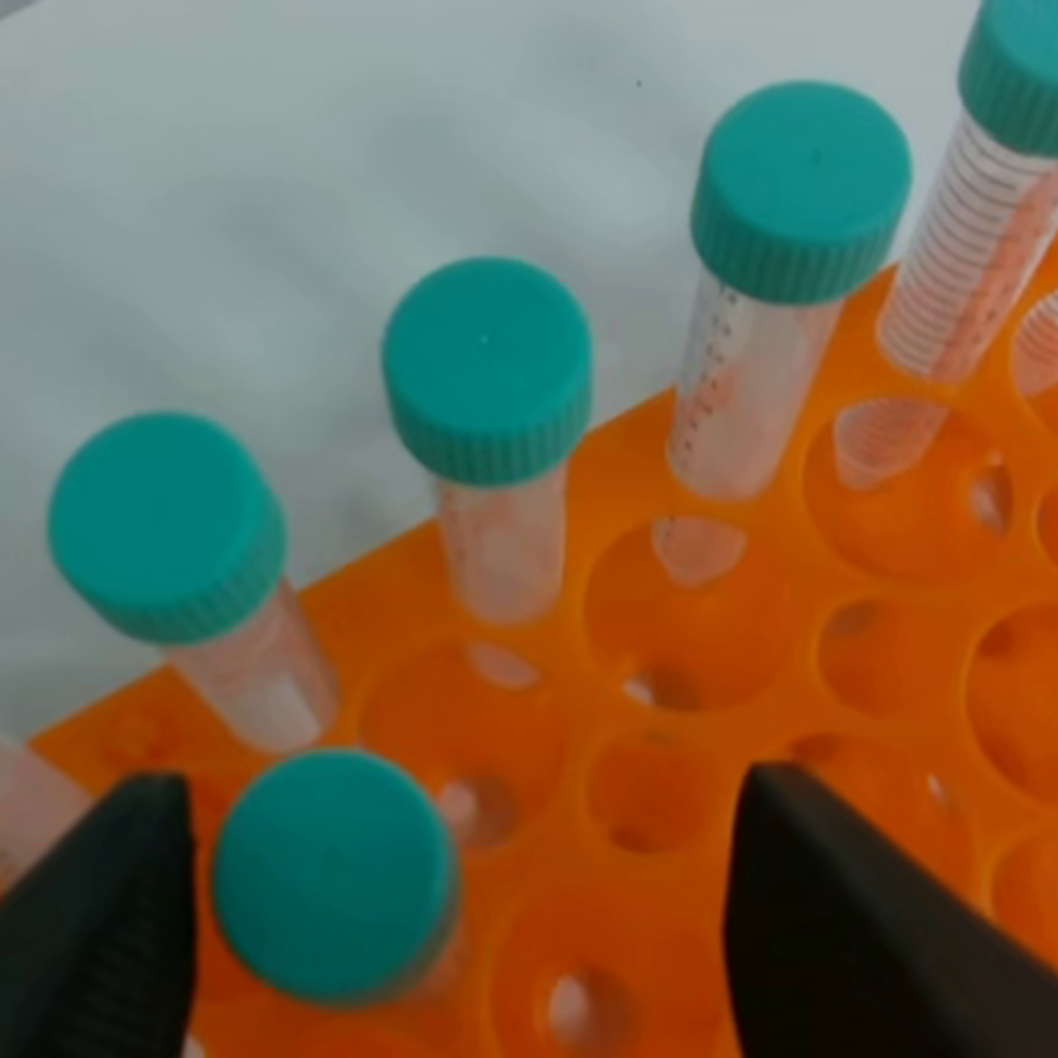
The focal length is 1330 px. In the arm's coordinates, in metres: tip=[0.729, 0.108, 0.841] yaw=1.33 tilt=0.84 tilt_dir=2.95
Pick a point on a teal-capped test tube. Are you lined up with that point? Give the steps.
Teal-capped test tube: at (329, 871)
Where the gripper would land, going straight down: (466, 863)
Offset right in the picture ≈ -0.010 m
Offset up in the picture ≈ -0.005 m
Picture right, in the arm's axes = (cos(yaw), sin(yaw)) = (cos(1.33), sin(1.33)) = (0.238, 0.971)
Picture up, in the arm's axes = (-sin(yaw), cos(yaw)) = (-0.971, 0.238)
Move = offset right × picture right + offset up × picture up = -0.010 × (0.238, 0.971) + (-0.005) × (-0.971, 0.238) = (0.002, -0.011) m
Target = tip + move = (0.729, 0.108) + (0.002, -0.011) = (0.731, 0.097) m
Length of the move = √(0.002² + (-0.011)²) = 0.011 m
Lined up (within 0.02 m)? 0.011 < 0.02, so yes
